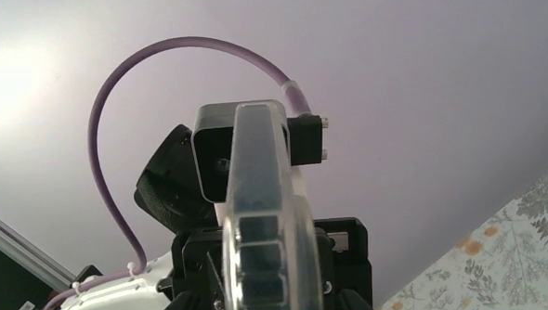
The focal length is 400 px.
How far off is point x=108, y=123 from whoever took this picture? 69.9 centimeters
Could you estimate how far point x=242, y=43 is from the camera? 66.1 centimeters
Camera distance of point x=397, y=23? 65.7 centimeters
